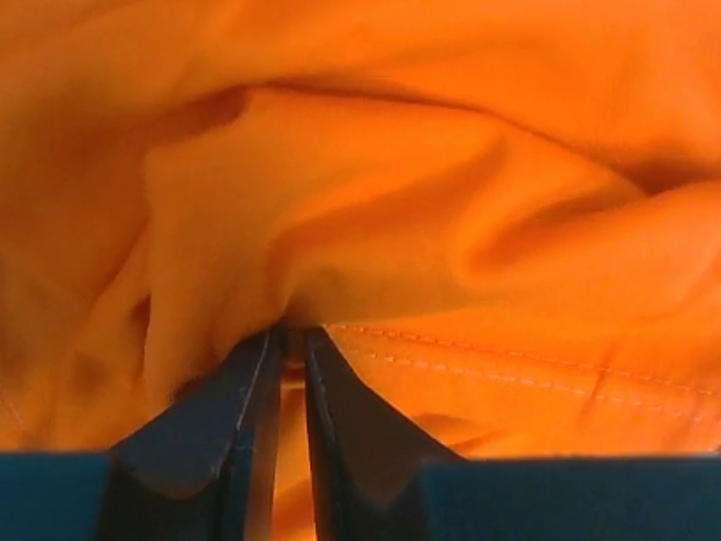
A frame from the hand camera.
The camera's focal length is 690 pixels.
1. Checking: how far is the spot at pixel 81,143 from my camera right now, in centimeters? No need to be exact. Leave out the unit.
11
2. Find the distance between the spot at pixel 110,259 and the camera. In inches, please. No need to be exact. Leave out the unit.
5
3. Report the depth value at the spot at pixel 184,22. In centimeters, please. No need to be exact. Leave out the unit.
10
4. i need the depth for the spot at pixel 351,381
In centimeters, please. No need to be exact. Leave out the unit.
11
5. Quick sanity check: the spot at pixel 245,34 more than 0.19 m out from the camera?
no
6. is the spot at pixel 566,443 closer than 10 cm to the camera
no
